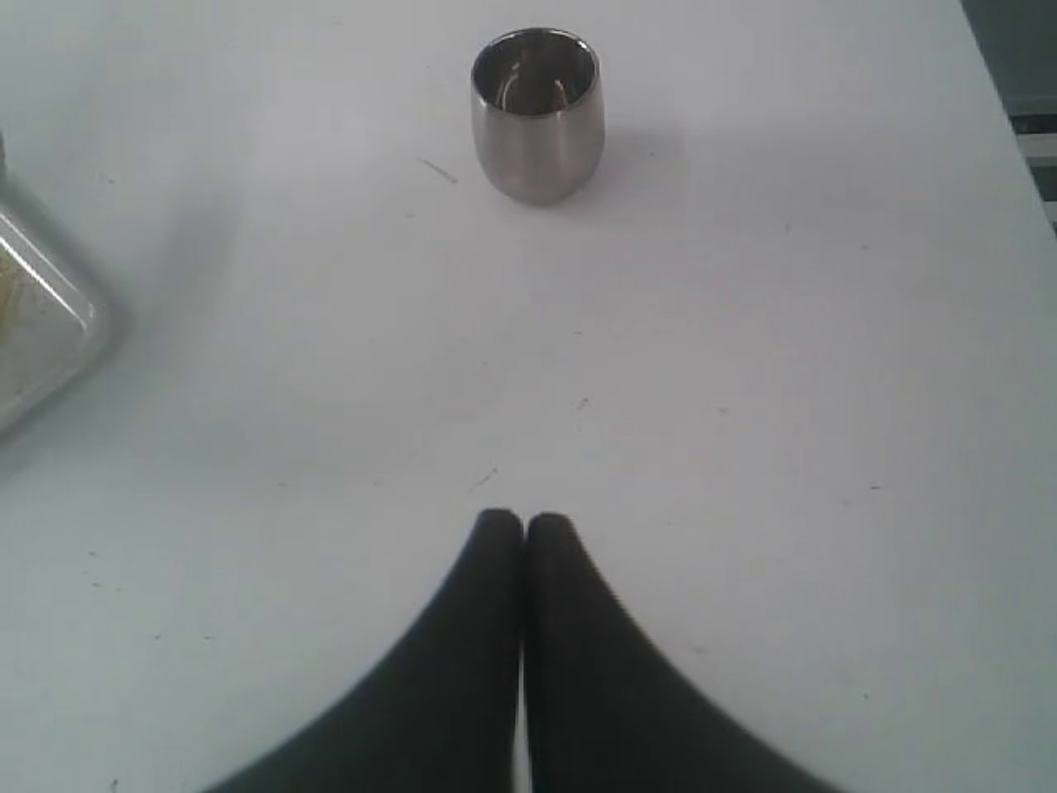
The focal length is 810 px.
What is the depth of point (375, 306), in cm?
45.4
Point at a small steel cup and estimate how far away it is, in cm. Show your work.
Position in the image: (537, 81)
Endpoints: (472, 118), (603, 114)
Span in pixels = sqrt((603 - 472)**2 + (118 - 114)**2) = 131 px
True span ~ 7.0 cm
Distance from the camera = focal length * true span / span in pixels = 810 * 7.0 / 131 = 43.3 cm
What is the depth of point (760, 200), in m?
0.46
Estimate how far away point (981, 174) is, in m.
0.46
